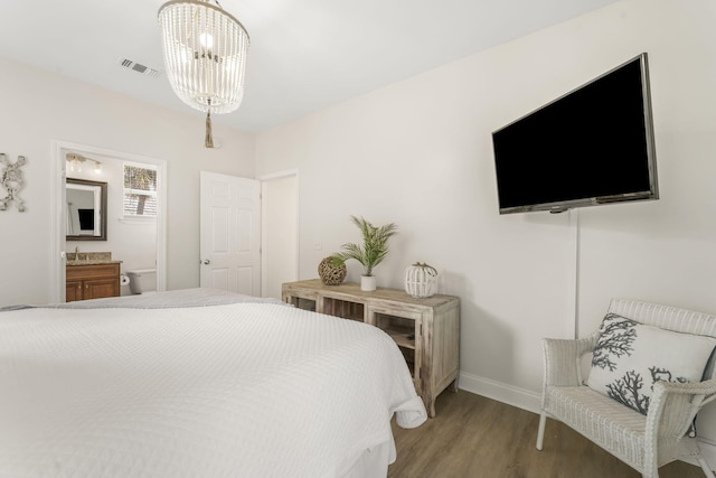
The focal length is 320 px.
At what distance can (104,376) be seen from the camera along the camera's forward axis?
0.93 m

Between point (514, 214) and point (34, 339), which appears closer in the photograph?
point (34, 339)

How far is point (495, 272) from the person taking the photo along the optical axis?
7.94 ft

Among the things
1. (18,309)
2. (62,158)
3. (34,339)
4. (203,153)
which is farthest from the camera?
(203,153)

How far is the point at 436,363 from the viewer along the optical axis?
223 cm

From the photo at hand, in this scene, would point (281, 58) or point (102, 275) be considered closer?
point (281, 58)

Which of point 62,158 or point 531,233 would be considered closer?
point 531,233

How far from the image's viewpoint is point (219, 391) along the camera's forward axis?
2.93 ft

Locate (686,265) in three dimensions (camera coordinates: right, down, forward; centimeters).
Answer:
(182, 15, 175)

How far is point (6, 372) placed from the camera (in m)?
0.92

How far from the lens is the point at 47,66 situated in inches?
109

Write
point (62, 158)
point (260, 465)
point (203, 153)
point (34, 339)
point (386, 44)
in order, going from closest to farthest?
point (260, 465), point (34, 339), point (386, 44), point (62, 158), point (203, 153)

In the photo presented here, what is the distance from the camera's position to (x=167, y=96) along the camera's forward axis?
10.8ft

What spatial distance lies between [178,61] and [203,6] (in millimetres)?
326

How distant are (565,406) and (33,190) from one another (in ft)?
14.1

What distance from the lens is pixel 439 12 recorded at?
207cm

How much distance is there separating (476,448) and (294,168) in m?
3.28

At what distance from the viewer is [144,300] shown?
1.97 metres

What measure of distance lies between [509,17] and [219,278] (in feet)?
12.7

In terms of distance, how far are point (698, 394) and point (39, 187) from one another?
15.2 feet

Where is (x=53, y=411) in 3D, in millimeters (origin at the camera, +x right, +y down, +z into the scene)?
(-719, 407, 745)

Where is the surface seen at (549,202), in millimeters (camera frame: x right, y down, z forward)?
(1163, -224, 1912)

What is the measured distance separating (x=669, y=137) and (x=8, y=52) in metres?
4.75
